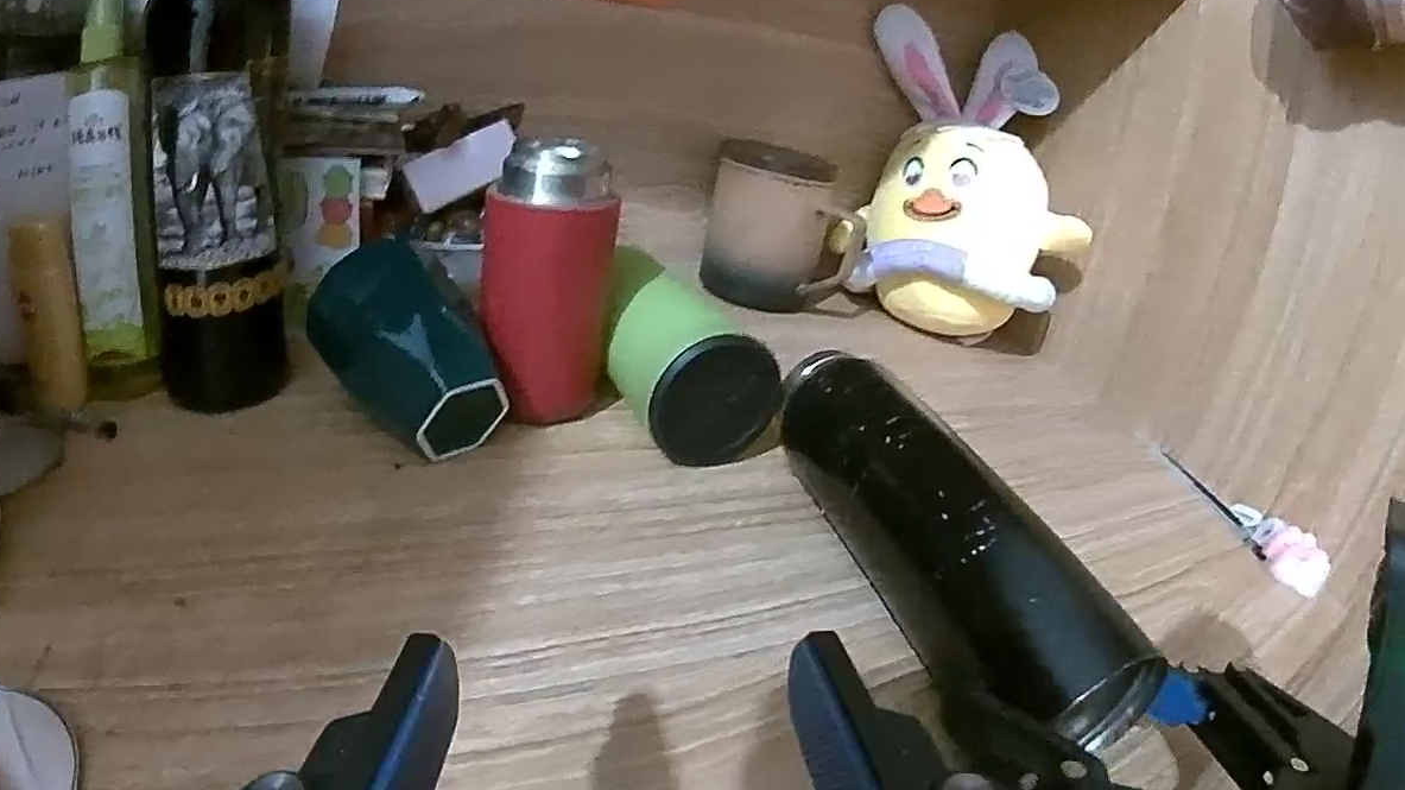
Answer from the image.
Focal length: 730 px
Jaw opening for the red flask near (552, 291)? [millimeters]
I'd put it at 58 millimeters.
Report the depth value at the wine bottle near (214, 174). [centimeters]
It's about 25.4 centimeters away.
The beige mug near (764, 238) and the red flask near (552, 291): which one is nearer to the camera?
That would be the red flask.
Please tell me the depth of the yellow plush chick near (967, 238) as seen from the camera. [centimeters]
That's 47.6 centimeters.
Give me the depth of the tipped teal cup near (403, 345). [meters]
I'd estimate 0.289 meters.
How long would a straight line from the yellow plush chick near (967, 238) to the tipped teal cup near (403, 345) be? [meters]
It's about 0.407 meters.
